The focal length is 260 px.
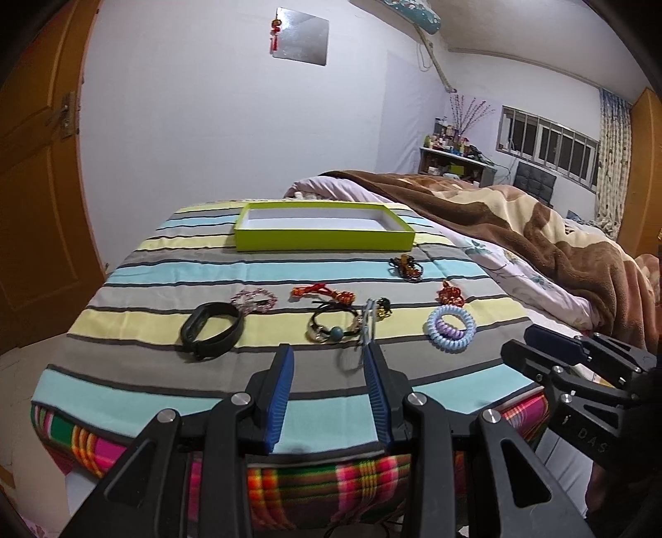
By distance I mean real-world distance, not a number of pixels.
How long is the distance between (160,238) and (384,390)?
0.454 meters

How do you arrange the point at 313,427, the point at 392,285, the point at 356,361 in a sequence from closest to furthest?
1. the point at 313,427
2. the point at 356,361
3. the point at 392,285

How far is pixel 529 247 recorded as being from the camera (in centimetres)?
60.6

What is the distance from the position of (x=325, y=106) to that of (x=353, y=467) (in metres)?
1.797

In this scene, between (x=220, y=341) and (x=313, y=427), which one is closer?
(x=313, y=427)

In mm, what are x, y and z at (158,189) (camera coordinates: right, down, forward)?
(-868, -489, 1032)

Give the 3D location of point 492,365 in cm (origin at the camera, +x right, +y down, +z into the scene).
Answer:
(16.1, 7.9, 20.1)

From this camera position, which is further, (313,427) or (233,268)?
(233,268)

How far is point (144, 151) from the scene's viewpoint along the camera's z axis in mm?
880

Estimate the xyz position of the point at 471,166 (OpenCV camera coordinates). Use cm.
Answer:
(144.1, -117.2, 205.0)

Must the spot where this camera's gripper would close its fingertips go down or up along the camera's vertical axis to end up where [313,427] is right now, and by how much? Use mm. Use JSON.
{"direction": "down", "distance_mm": 61}

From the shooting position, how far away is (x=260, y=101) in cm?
112.9

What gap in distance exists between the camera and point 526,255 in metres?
0.606

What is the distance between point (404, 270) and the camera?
0.332 meters

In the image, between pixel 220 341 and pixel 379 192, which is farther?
pixel 379 192

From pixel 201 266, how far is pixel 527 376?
36.5 centimetres

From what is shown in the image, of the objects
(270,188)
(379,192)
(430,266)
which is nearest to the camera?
(430,266)

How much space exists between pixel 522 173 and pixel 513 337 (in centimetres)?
251.0

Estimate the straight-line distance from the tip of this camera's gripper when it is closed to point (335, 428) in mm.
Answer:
65

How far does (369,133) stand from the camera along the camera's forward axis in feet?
5.634

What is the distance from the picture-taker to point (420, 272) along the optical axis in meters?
0.331

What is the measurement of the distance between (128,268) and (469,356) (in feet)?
1.468

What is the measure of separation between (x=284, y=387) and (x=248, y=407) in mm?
23

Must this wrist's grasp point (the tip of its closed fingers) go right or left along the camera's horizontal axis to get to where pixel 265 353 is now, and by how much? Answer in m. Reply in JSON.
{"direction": "left", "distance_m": 0.052}

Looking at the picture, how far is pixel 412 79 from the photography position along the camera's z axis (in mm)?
1671

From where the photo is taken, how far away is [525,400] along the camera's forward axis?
162mm

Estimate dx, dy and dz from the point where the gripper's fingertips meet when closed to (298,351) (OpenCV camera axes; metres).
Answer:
(-0.024, 0.023, 0.081)
